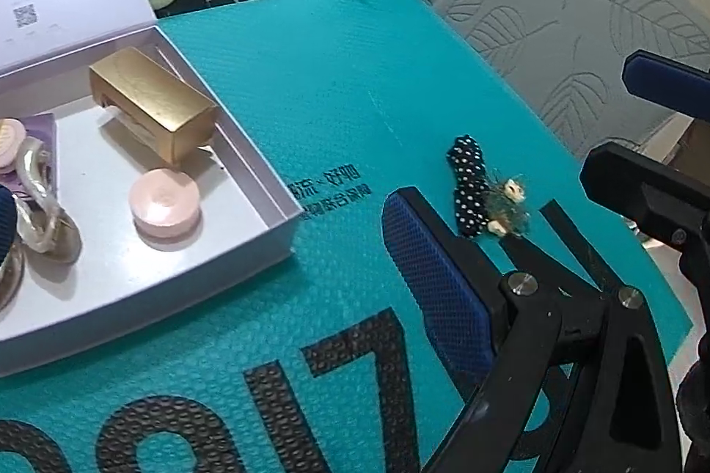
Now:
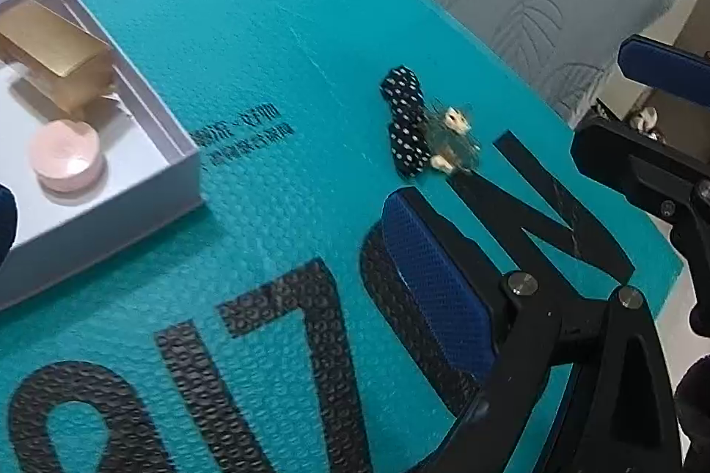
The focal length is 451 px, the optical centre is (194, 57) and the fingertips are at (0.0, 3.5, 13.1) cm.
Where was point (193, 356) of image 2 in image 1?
[278, 392]
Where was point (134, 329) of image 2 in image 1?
[225, 368]
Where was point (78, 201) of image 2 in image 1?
[173, 246]
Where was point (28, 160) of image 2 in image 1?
[127, 205]
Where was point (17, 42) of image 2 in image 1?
[122, 90]
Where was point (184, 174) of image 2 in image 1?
[282, 232]
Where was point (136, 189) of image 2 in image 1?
[247, 245]
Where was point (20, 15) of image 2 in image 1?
[122, 62]
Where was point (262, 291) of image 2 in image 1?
[340, 337]
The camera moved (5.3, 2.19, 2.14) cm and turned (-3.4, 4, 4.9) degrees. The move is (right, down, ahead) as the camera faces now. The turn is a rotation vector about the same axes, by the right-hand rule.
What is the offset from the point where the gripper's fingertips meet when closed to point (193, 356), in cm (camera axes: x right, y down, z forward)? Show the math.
In image 1: (278, 392)
Lens distortion: too large to triangulate
Estimated depth ≈ 20.9 cm
Right of the camera ≈ -0.1 cm
Down from the camera ≈ 16.4 cm
Offset = (right, down, depth) - fingertips = (-0.1, 16.4, 20.9) - (0.0, 3.5, 13.1) = (-0.1, 12.9, 7.8) cm
Between the fingers? no
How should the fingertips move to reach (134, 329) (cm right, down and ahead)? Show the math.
In image 1: (225, 368)
Lens distortion: too large to triangulate
Estimated depth ≈ 22.1 cm
Right of the camera ≈ -3.4 cm
Down from the camera ≈ 15.4 cm
Offset = (right, down, depth) - fingertips = (-3.4, 15.4, 22.1) - (0.0, 3.5, 13.1) = (-3.4, 11.9, 9.0) cm
Between the fingers? no
